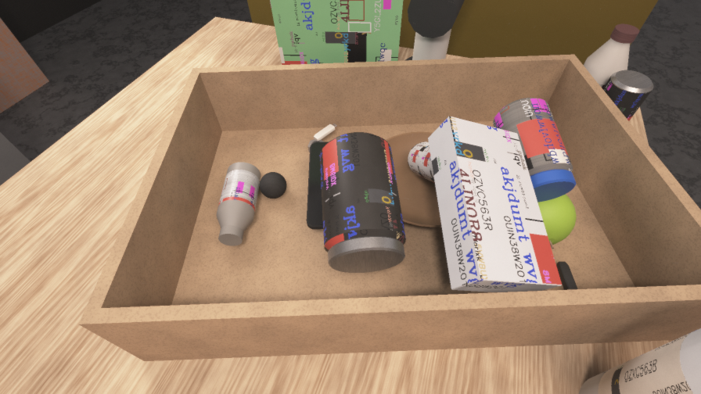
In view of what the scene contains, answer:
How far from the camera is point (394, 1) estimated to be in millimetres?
503

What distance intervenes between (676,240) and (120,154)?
2.591 ft

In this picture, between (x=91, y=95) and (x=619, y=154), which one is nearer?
(x=619, y=154)

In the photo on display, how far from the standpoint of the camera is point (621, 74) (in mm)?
497

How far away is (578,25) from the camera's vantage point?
31.91 inches

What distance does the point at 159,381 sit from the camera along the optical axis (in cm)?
38.6

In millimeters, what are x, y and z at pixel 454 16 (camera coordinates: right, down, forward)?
(166, -289, 568)

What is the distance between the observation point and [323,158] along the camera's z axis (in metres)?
0.42

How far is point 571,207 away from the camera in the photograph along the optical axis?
42.7 cm

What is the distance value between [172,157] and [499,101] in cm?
51.9

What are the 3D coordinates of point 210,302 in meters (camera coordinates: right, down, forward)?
(-0.173, 0.130, 0.438)

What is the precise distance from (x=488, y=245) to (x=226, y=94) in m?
0.47

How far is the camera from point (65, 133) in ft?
5.72

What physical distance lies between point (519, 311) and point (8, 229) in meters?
0.68

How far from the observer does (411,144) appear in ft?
1.88

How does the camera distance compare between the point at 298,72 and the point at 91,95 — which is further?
the point at 91,95

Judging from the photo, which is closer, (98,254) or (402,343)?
(402,343)
